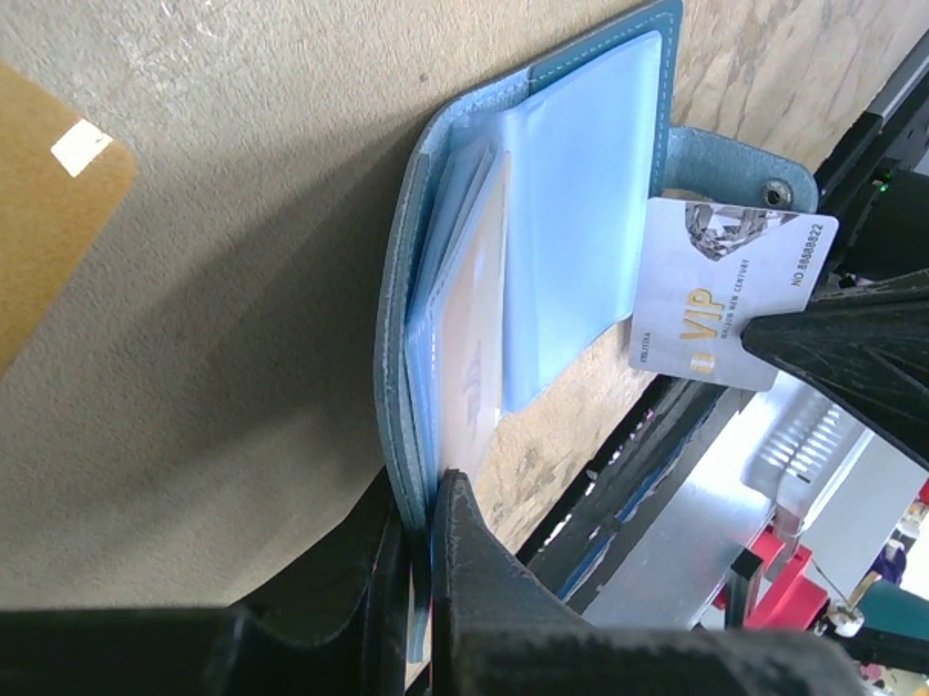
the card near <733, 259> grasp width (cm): 5.4
